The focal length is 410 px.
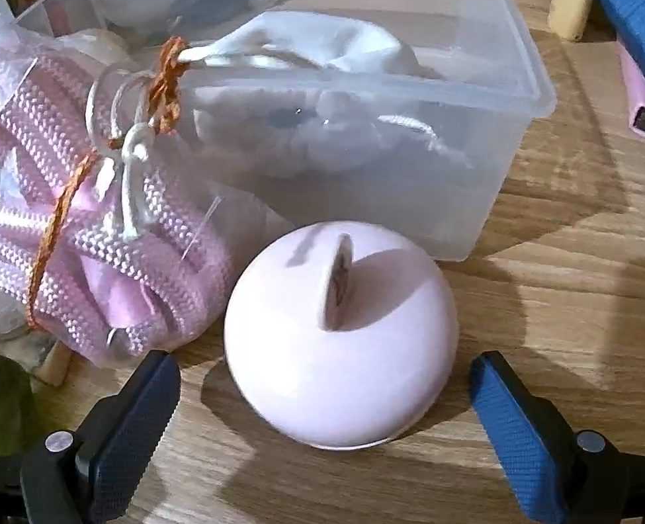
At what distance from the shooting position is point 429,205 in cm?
11.4

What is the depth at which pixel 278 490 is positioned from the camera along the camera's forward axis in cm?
10.4

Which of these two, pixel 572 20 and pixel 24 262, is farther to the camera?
pixel 572 20

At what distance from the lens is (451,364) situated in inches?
3.73

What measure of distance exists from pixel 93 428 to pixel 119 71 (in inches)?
3.19

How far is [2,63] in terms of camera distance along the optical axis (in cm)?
6.2

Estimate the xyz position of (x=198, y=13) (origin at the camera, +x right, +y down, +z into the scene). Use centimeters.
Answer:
(-7.9, -15.6, 21.4)

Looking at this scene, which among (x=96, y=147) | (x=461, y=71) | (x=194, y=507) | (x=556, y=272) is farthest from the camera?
(x=461, y=71)

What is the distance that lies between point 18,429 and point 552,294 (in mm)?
191

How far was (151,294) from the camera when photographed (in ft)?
0.337

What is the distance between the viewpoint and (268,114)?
9.2cm

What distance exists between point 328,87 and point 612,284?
0.415 feet

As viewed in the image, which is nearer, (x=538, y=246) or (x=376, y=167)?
(x=376, y=167)

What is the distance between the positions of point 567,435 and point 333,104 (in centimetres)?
8.9

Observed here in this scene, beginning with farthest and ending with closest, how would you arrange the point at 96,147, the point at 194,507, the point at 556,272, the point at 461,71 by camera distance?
the point at 461,71 > the point at 556,272 > the point at 194,507 > the point at 96,147

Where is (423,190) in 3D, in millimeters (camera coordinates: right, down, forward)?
(28, -19, 108)

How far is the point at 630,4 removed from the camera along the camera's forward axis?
0.149 m

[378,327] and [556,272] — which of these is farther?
[556,272]

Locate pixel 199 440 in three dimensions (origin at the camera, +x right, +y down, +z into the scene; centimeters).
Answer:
(-3.8, 5.5, 11.3)

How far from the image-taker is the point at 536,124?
17.2cm

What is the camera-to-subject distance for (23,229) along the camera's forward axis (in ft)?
0.274

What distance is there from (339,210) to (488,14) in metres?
0.094

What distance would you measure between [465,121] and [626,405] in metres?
0.109
